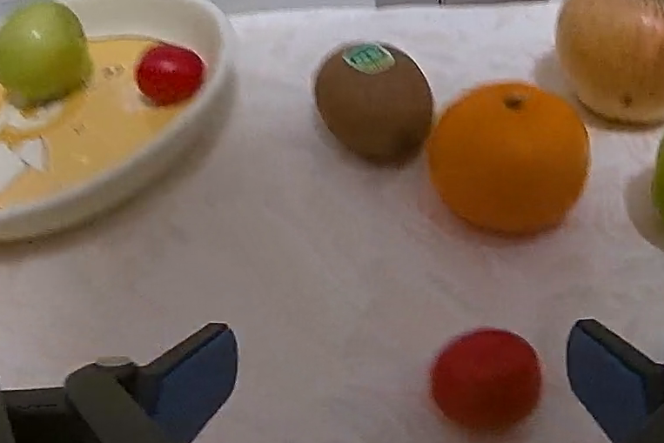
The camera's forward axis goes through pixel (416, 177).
camera frame is x right, y down, z forward. where is the kiwi, in mm? (-12, -34, 265)
